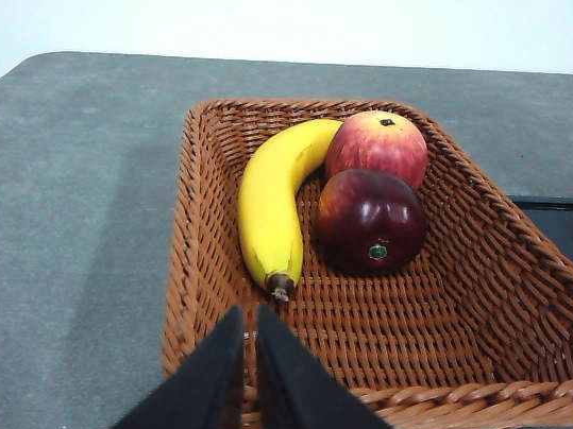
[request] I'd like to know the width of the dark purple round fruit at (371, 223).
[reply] Close to 2.4 in.
